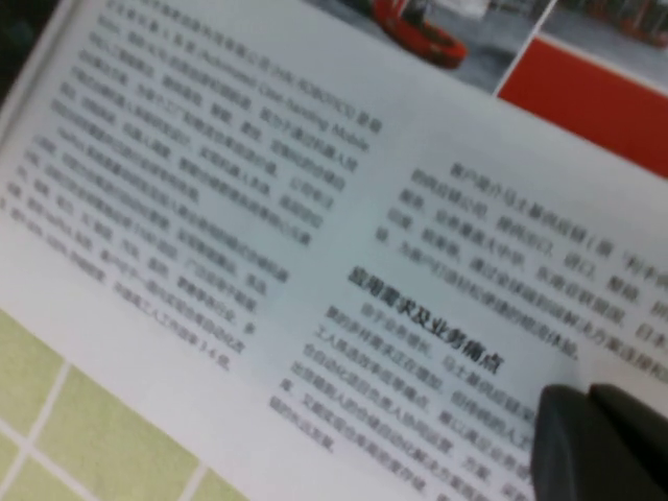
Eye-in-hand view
Q1. delta depth pixel x=273, y=312 vs pixel x=655, y=243?
(a) 0.024 metres
(b) 0.041 metres
A1. (a) 0.024 metres

Q2. depth of pixel x=67, y=265
(a) 0.291 metres
(b) 0.169 metres
A2. (b) 0.169 metres

Q3. How far from the camera would you say pixel x=583, y=323 is?
(a) 0.129 metres
(b) 0.476 metres
(c) 0.067 metres
(d) 0.248 metres
A3. (a) 0.129 metres

